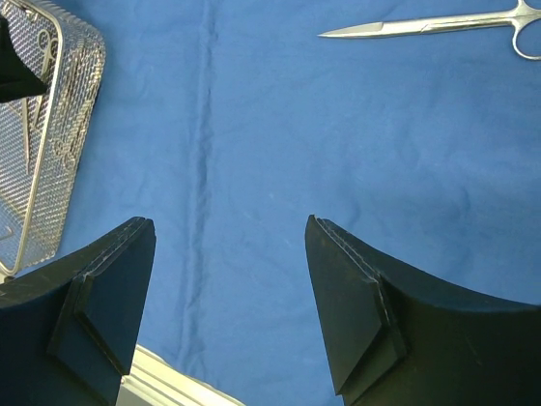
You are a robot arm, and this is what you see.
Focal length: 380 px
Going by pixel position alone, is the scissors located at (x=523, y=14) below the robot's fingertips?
No.

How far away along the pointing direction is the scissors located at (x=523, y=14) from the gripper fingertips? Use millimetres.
143 millimetres.

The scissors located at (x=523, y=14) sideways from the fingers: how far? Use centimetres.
I'd say 18.5 centimetres to the right.

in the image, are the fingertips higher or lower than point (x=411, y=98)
The fingertips are lower in the image.

